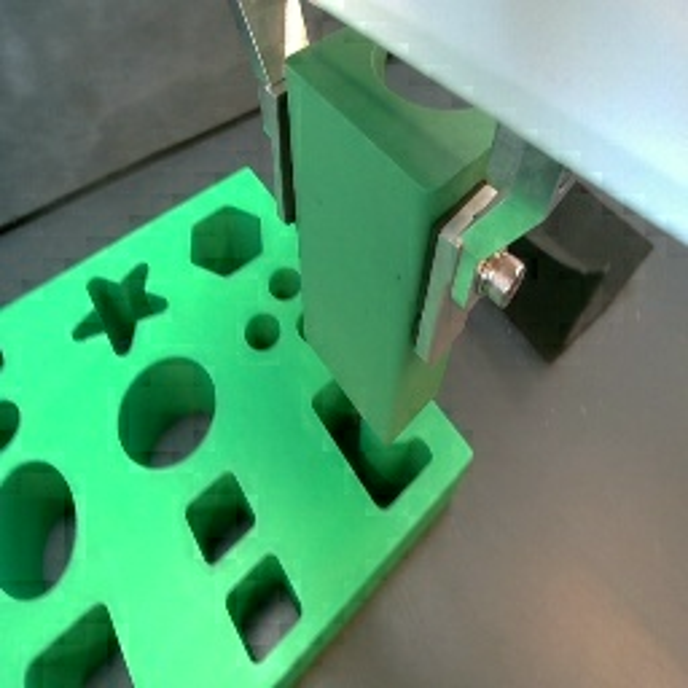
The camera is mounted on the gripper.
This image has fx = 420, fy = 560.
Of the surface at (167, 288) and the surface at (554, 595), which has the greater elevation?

The surface at (167, 288)

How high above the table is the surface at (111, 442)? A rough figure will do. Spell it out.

Five centimetres

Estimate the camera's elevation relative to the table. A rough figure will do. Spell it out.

Twenty-five centimetres

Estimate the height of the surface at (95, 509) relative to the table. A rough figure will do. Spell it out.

Five centimetres

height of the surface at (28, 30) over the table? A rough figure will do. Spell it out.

Eight centimetres

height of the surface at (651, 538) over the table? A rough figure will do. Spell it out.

Zero centimetres

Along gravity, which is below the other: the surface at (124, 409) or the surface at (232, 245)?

The surface at (232, 245)

